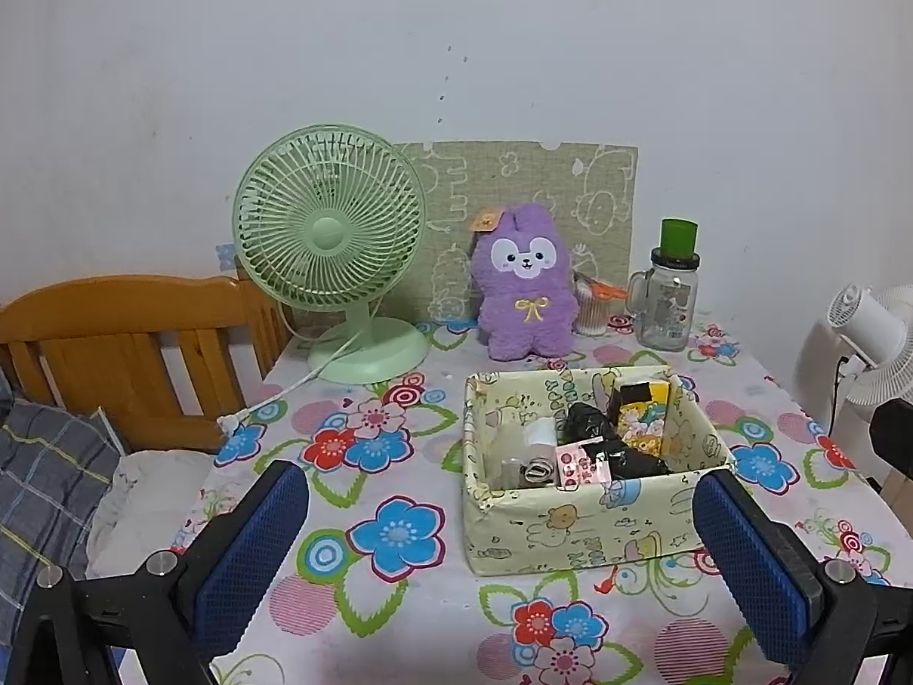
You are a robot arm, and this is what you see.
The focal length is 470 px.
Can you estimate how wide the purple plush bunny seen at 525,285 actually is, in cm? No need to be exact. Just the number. 14
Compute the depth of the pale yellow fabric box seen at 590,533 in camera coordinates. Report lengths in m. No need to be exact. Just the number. 0.30
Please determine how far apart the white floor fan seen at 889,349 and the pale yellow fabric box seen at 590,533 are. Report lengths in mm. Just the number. 748
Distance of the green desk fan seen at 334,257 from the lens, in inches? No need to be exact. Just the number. 18
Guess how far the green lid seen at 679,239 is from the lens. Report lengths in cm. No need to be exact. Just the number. 59
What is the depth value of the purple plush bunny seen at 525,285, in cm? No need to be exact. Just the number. 62
